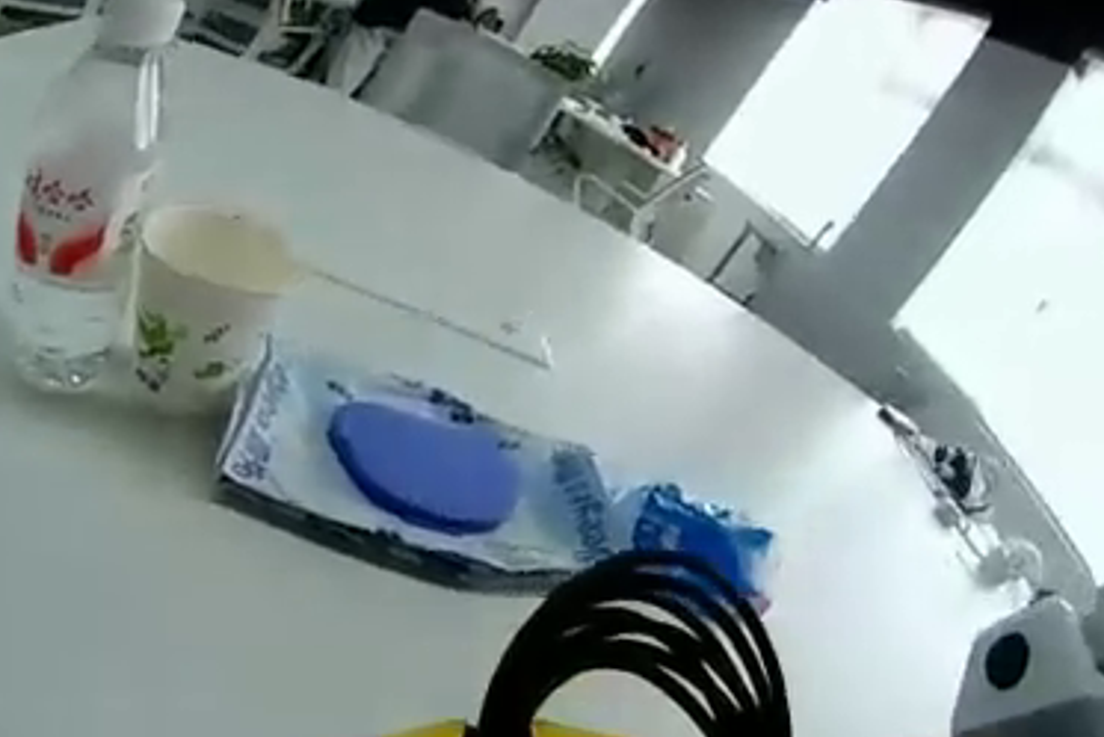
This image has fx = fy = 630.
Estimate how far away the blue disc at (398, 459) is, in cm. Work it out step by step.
True size ≈ 10.6 cm
Endpoints: (328, 440), (519, 494)
Size in pixels = √((519 − 328)² + (494 − 440)²) = 198 px
Distance from the camera = focal length × true size ÷ size in pixels = 630 × 10.6 ÷ 198 = 33.7 cm
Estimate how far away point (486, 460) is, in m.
0.348
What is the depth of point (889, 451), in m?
1.041
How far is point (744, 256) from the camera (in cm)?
290.9
